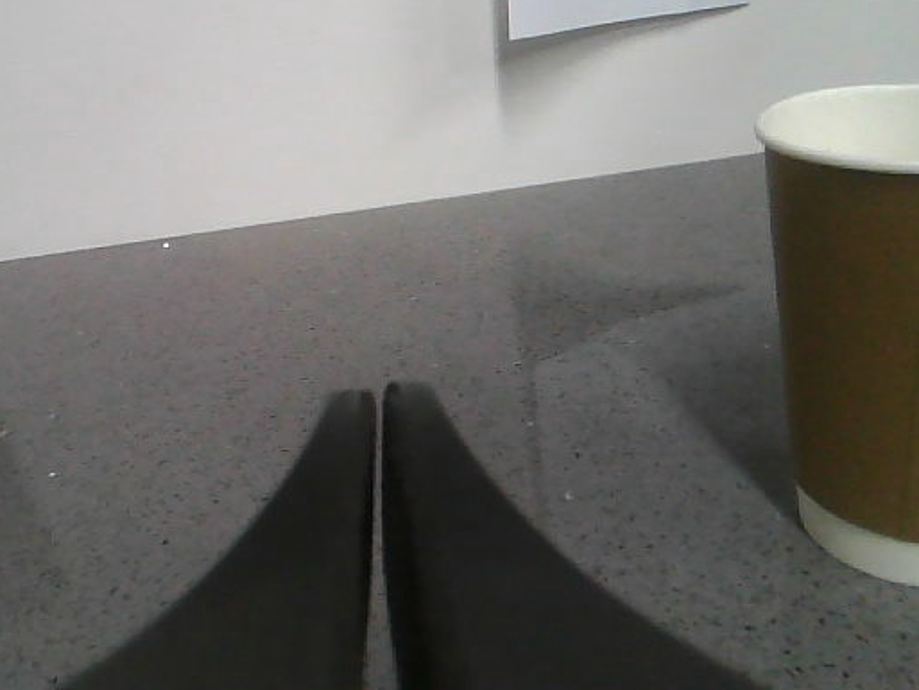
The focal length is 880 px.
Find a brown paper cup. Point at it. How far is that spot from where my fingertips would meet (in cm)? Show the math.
Where the fingertips would meet: at (374, 438), depth ~ 12.0 cm
Brown paper cup: at (864, 160), depth ~ 22.4 cm
Ahead = object depth - fingertip depth = 22.4 - 12.0 = 10.4 cm
Right of the fingertips ~ 12.4 cm
Down from the fingertips ~ -4.5 cm
Distance = sqrt(ahead**2 + right**2 + down**2) = sqrt(10.4**2 + 12.4**2 + (-4.5)**2) = 16.8 cm
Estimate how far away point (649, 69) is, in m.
0.651
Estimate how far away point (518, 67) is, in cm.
64.7
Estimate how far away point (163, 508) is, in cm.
33.6
